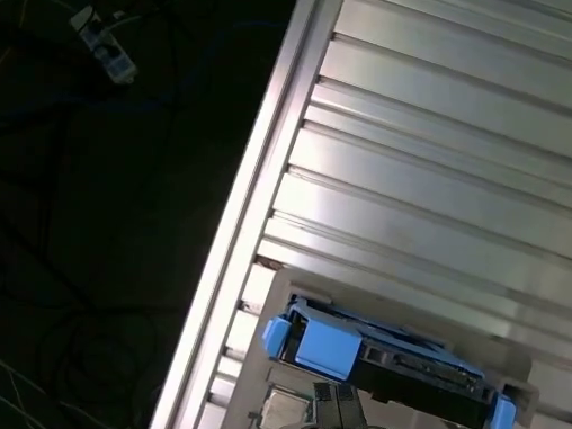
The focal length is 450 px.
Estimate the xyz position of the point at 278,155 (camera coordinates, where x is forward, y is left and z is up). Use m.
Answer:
(0.374, 0.006, 0.048)

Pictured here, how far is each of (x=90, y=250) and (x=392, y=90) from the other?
107.9 cm

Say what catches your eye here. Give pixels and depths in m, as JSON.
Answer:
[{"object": "ribbed metal table", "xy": [485, 126], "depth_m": 0.366}]

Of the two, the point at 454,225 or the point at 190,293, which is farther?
the point at 190,293

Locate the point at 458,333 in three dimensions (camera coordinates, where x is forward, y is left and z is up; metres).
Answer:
(0.349, -0.140, -0.096)

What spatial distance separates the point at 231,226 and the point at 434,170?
17.4 cm

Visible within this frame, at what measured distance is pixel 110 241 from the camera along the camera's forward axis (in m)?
1.230

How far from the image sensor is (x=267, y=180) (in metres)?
0.373

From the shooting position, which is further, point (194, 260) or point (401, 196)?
point (194, 260)

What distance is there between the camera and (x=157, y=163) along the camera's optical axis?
48.82 inches

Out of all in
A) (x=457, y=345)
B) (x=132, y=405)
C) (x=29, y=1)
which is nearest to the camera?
(x=457, y=345)

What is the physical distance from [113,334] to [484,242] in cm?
110.6

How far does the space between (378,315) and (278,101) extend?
0.640ft

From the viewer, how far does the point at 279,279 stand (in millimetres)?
359

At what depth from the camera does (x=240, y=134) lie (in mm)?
1234

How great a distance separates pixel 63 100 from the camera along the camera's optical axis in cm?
125.9

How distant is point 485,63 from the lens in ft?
1.217

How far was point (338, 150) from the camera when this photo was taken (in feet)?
1.222
